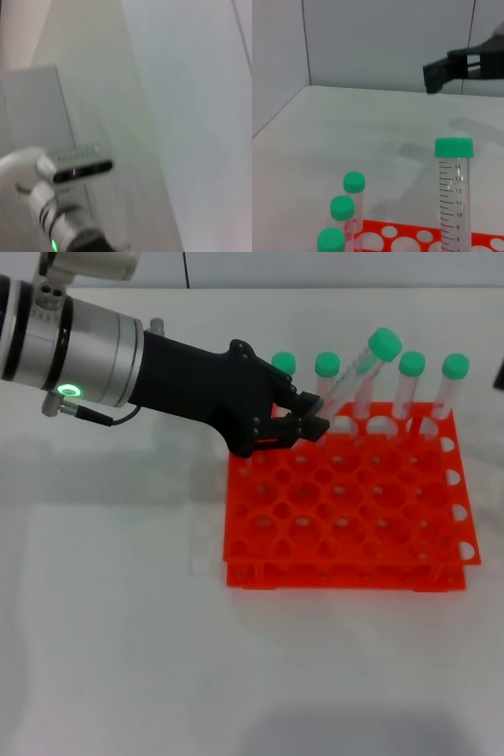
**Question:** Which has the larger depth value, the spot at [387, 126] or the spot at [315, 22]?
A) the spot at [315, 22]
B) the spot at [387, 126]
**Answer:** A)

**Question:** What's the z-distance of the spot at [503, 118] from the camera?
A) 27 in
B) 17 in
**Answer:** A)

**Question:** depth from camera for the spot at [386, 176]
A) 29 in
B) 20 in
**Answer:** B)

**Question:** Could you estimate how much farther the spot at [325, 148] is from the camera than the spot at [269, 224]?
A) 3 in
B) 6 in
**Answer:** B)

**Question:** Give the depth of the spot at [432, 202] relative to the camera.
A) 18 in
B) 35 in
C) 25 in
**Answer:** A)

